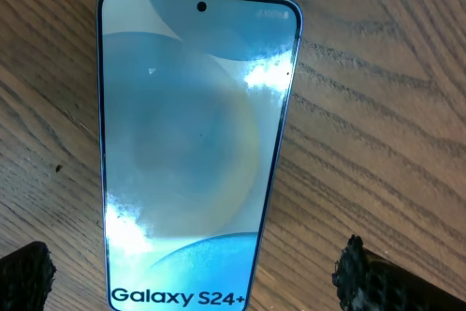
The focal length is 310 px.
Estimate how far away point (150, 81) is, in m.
0.12
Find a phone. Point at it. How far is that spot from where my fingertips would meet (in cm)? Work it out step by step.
Where the fingertips would meet: at (197, 260), depth ≈ 9.5 cm
Phone: at (197, 48), depth ≈ 11.2 cm
Forward = object depth - fingertip depth = 11.2 - 9.5 = 1.7 cm
Right of the fingertips ≈ 0.0 cm
Down from the fingertips ≈ -7.2 cm
Total distance = sqrt(forward^2 + right^2 + down^2) = sqrt(1.7^2 + 0.0^2 + (-7.2)^2) = 7.4 cm
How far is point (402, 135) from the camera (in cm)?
13.9
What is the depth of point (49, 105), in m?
0.13
